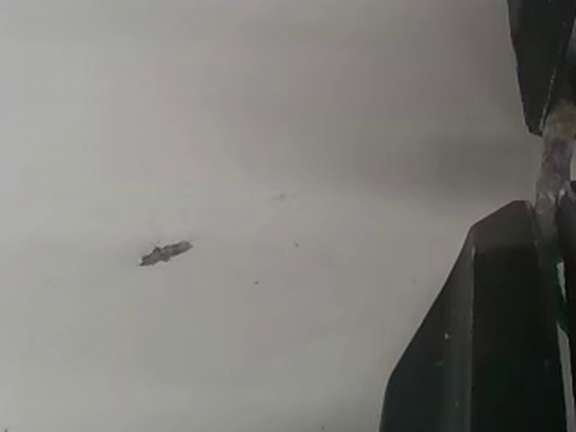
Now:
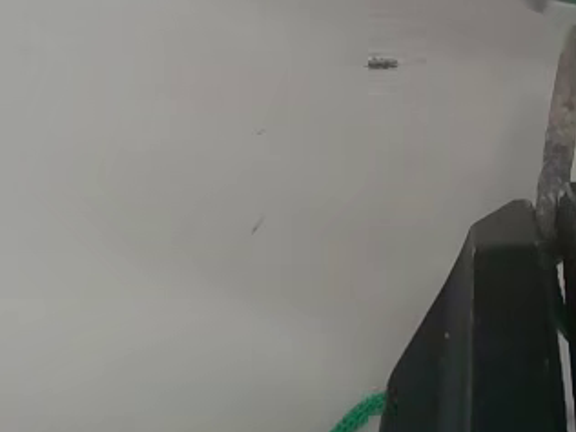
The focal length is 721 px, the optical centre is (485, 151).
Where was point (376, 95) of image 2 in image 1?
[170, 297]
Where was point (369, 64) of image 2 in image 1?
[149, 251]
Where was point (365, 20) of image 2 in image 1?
[129, 185]
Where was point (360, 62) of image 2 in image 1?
[134, 253]
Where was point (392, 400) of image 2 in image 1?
on the gripper
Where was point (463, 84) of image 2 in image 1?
[291, 238]
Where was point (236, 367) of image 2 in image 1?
out of view
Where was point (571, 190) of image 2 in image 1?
on the gripper
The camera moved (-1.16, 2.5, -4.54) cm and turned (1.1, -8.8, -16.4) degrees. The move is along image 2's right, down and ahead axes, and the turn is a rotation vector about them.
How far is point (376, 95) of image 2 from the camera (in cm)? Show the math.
Same point in image 1: (170, 297)
Lens distortion: small
Corrected for the turn = (170, 297) rotated by (-1.1, 8.8, 16.4) degrees = (264, 228)
Parallax in y = 228 - 95 = 133 px
Pixels from centre = 228 - 151 = 77 px
Depth = (focal length × move down - pixels from centre × move ahead) / parallax = (721 × 2.5 - 77 × (-4.54)) / 133 = (1802.5 - (-349.58)) / 133 = 2152.08 / 133 = 16.2 cm
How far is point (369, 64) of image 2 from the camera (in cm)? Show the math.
Same point in image 1: (149, 251)
Lens distortion: small
Corrected for the turn = (149, 251) rotated by (-1.1, 8.8, 16.4) degrees = (259, 180)
Parallax in y = 180 - 64 = 116 px
Pixels from centre = 180 - 151 = 29 px
Depth = (focal length × move down - pixels from centre × move ahead) / parallax = (721 × 2.5 - 29 × (-4.54)) / 116 = (1802.5 - (-131.66)) / 116 = 1934.16 / 116 = 16.7 cm
